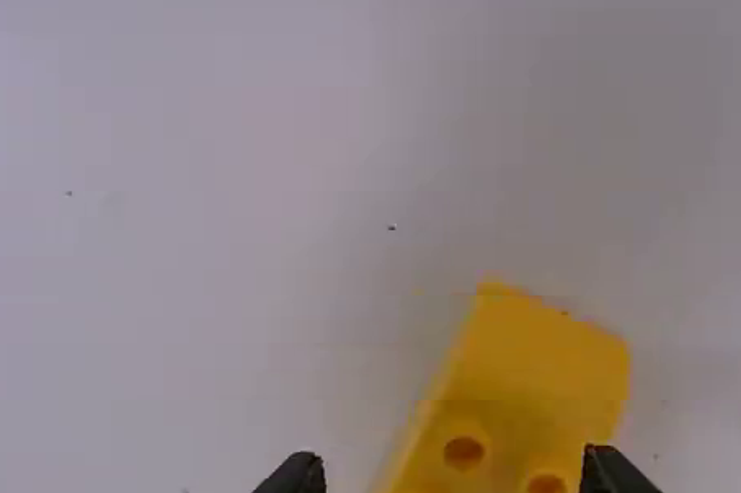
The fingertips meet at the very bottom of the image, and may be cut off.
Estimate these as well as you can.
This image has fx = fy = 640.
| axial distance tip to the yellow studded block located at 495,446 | 0.015 m |
